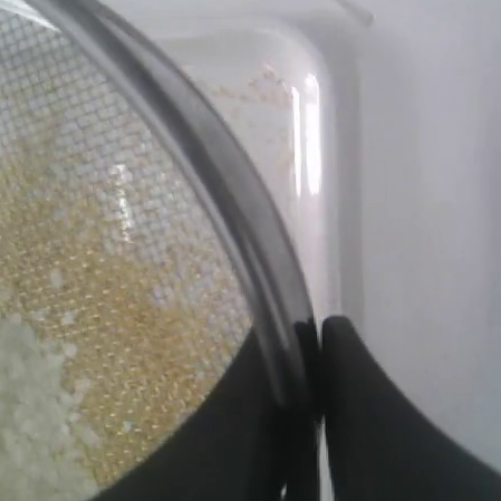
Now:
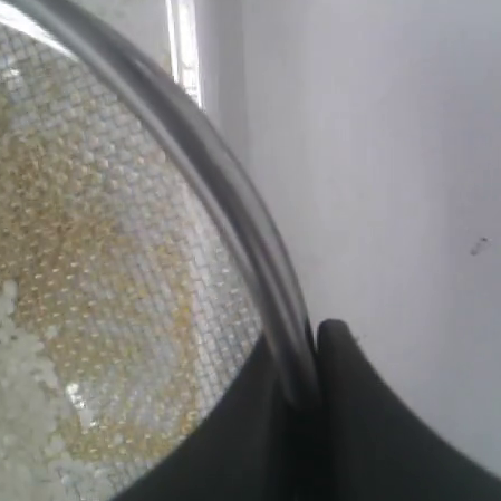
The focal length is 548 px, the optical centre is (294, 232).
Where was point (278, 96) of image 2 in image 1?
[376, 273]
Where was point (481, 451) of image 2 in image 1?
out of view
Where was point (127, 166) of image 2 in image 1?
hidden
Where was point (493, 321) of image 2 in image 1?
out of view
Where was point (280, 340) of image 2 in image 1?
on the gripper
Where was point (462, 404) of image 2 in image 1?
out of view
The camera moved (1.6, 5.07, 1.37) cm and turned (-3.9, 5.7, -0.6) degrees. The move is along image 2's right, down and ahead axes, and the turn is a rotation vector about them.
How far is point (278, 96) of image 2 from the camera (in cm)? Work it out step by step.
In image 1: (376, 273)
Lens distortion: small
Corrected for the turn = (376, 273) rotated by (3.9, -5.7, 0.6) degrees = (320, 236)
Shift in y = 236 - 96 = 140 px
Pixels from centre = 236 - 232 = 4 px
Depth = (focal length * move down - pixels from centre * move ahead) / shift = (548 * 5.07 - 4 * 1.37) / 140 = (2778.36 - 5.48) / 140 = 2772.88 / 140 = 19.8 cm
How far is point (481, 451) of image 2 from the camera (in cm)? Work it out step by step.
In image 1: out of view, so can't triangulate
Estimated depth: about 21.3 cm
